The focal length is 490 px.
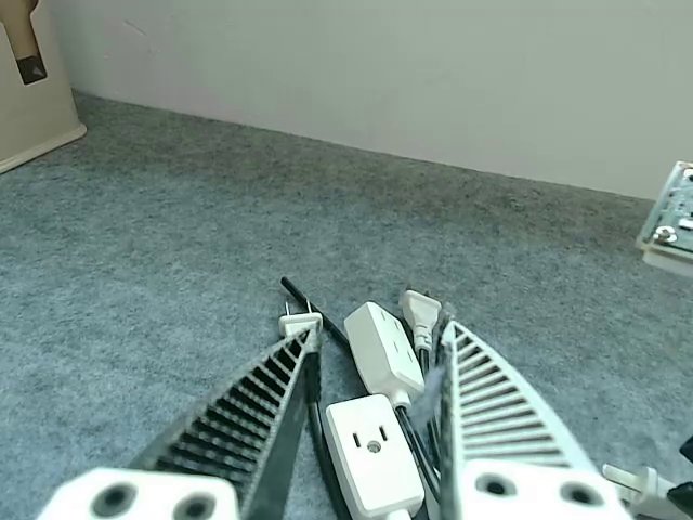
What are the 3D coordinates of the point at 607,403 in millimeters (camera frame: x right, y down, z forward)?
(131, 70, 245)

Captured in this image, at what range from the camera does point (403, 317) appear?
27.8 cm

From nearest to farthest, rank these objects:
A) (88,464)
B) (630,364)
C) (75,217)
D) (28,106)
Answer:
(88,464) < (630,364) < (75,217) < (28,106)

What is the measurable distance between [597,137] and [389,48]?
0.185 meters

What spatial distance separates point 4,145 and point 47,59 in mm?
72

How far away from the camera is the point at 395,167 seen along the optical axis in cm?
41.6

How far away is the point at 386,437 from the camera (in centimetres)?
19.5

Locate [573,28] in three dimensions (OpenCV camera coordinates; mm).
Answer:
(166, -171, 358)

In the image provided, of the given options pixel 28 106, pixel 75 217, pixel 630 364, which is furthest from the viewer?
pixel 28 106

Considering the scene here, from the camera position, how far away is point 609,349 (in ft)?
0.902

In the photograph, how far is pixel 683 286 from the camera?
1.069 ft

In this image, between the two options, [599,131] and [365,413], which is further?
[599,131]

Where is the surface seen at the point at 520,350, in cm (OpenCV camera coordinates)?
(9.5, 4.8, 26.8)

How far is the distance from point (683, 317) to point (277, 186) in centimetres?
28.5

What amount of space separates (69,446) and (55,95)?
305 mm

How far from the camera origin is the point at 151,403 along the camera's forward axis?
221mm

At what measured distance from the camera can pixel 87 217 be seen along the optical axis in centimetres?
32.2

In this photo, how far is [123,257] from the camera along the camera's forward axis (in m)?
0.295

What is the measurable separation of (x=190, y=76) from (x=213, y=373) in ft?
1.079

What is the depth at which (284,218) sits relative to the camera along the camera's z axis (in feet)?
1.126

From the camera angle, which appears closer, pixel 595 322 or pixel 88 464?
pixel 88 464

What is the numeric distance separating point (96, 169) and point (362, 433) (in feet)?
0.969

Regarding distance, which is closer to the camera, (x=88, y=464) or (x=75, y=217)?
(x=88, y=464)
